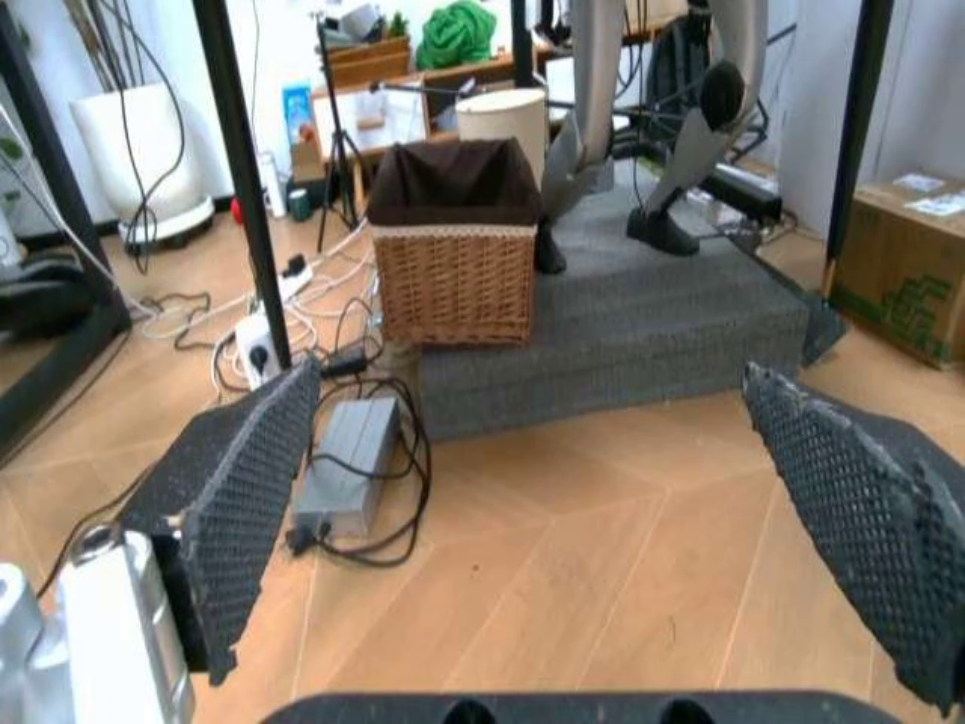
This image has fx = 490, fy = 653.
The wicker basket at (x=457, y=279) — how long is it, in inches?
My estimate is 11.4in.
